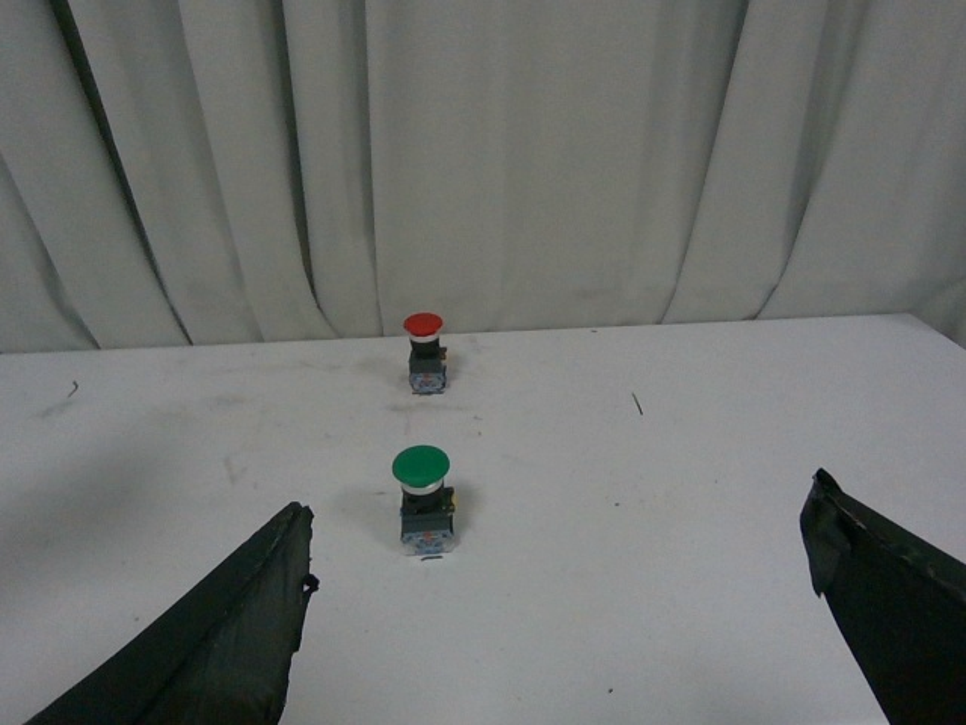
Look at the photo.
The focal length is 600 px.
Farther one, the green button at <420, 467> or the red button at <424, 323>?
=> The red button
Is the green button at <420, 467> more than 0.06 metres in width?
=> No
